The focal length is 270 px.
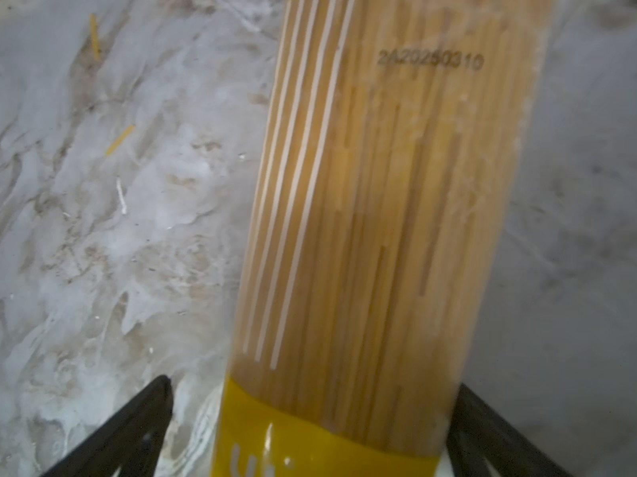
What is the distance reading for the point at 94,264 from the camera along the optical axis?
0.143 m

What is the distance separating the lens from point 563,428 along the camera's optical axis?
91 mm

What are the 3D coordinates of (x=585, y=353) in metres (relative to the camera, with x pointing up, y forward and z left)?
(-0.034, 0.089, -0.083)

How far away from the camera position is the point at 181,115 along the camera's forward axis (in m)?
0.126

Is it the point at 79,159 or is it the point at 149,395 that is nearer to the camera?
the point at 149,395

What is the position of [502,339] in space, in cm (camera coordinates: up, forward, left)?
(-3.2, 9.4, -6.2)

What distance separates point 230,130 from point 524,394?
146 millimetres

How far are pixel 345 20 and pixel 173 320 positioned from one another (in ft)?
0.449

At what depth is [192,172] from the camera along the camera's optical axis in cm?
12.5

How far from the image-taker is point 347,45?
0.256 feet

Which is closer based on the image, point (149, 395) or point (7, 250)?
point (149, 395)

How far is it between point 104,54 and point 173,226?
99 millimetres

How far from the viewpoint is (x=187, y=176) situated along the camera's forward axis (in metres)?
0.126

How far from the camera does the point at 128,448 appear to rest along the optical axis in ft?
0.227

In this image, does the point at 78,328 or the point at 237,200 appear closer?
the point at 237,200

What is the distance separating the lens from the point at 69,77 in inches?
5.69

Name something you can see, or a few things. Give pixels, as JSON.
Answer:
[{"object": "clear spaghetti pack", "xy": [383, 207]}]

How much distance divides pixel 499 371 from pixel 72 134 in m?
0.231
